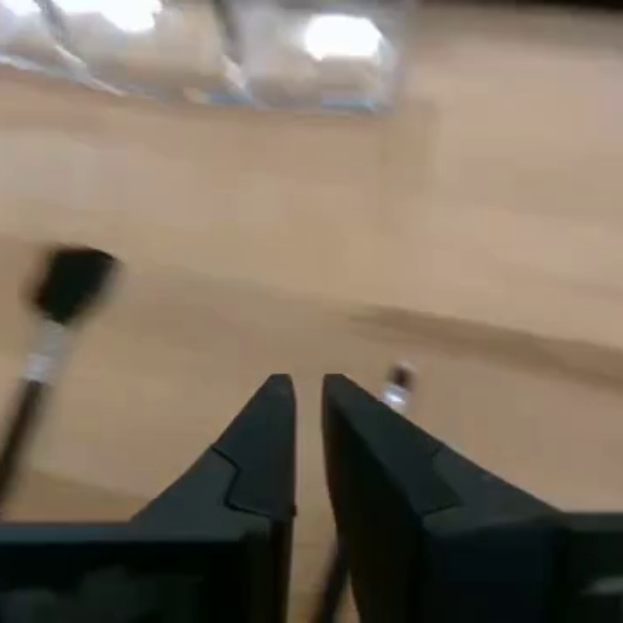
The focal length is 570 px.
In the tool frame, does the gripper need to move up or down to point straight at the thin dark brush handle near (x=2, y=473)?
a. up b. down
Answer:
b.
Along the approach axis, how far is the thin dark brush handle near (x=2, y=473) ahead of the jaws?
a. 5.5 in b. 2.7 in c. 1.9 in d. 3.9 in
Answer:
c.
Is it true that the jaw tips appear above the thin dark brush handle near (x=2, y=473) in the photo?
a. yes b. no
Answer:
a.
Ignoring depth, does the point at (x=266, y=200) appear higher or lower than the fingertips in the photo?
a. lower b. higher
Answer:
b.
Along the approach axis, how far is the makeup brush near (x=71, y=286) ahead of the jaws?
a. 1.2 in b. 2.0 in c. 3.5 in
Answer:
c.
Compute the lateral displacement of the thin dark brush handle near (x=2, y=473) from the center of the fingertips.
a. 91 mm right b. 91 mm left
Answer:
b.
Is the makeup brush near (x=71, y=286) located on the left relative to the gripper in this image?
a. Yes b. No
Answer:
a.
